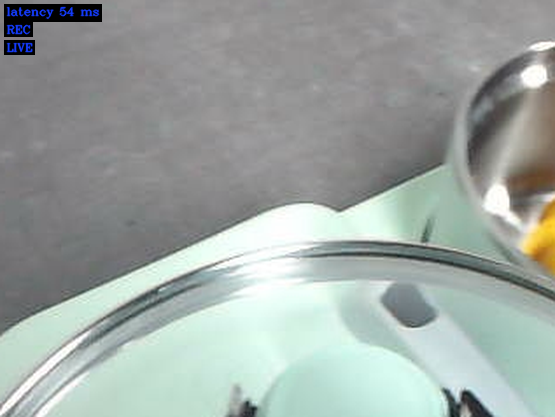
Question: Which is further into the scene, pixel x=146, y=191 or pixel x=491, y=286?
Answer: pixel x=146, y=191

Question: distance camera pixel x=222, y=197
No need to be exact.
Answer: 47cm

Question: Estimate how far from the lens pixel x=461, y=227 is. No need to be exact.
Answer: 31cm

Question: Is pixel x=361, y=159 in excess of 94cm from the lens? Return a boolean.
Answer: false

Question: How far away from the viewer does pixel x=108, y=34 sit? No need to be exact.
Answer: 56cm

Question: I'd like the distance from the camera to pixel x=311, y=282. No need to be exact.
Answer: 19cm

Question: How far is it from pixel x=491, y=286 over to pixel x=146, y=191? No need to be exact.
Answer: 32cm

